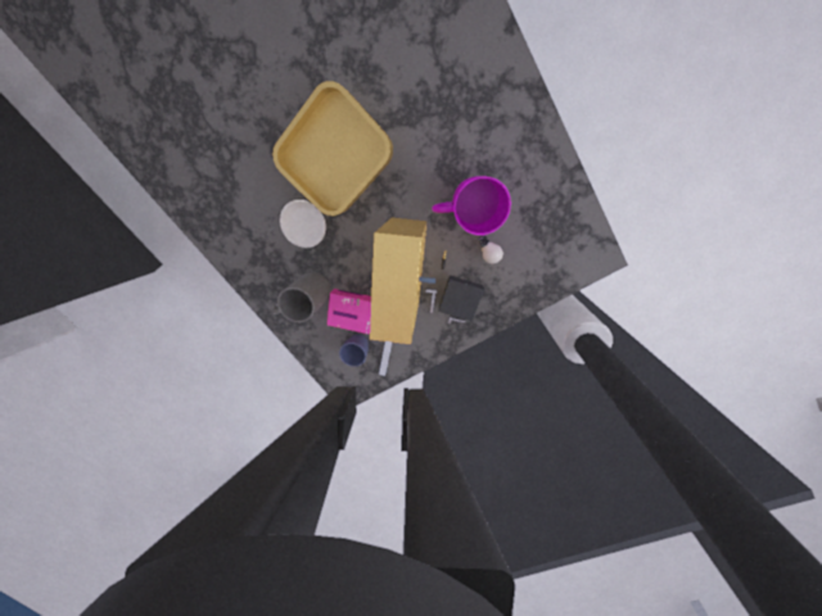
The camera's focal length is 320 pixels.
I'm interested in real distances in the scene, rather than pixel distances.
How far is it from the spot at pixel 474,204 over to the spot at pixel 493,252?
0.086 meters
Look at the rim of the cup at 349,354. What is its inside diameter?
0.050 meters
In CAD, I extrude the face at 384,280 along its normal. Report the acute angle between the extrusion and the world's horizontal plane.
90°
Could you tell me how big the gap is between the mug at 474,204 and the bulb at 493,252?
0.016 meters
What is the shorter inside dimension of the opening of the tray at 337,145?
0.129 meters
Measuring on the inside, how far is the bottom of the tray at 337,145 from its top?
0.027 meters
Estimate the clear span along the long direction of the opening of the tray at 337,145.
0.149 meters
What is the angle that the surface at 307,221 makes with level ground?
0°
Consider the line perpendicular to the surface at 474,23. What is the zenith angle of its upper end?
0°
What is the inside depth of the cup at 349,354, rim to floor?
0.050 meters
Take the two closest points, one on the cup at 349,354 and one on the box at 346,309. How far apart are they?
0.014 meters
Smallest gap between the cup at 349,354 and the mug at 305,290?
0.084 meters
